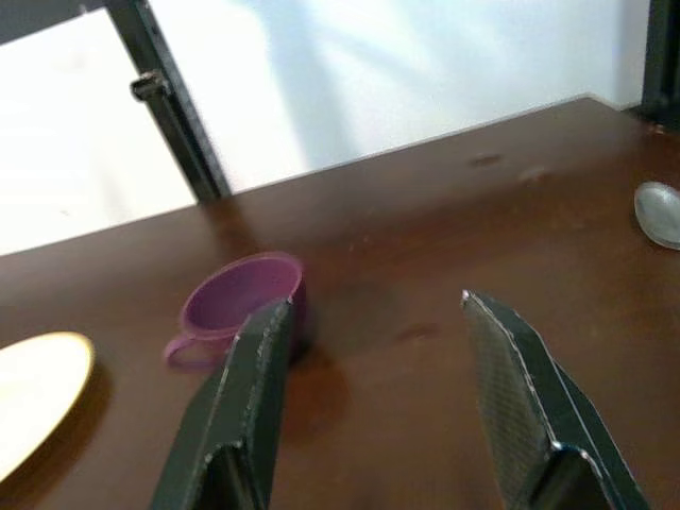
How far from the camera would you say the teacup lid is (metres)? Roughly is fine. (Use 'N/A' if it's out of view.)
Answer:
N/A
For the spot at [577, 426] and the spot at [311, 372], which is farther from the camera?
Answer:
The spot at [311, 372]
Is the spot at [165, 477] in excess of 0.09 m from the lens? Yes or no?
Answer:
No
